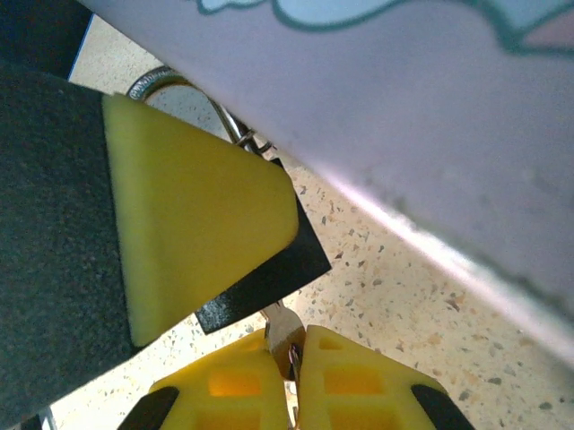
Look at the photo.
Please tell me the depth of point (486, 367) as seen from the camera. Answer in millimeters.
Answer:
84
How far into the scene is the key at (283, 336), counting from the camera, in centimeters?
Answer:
8.4
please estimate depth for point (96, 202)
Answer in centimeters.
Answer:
4.5
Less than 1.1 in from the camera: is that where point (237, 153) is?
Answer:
no
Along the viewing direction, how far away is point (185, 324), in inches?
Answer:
6.6
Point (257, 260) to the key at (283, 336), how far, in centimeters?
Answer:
3.0
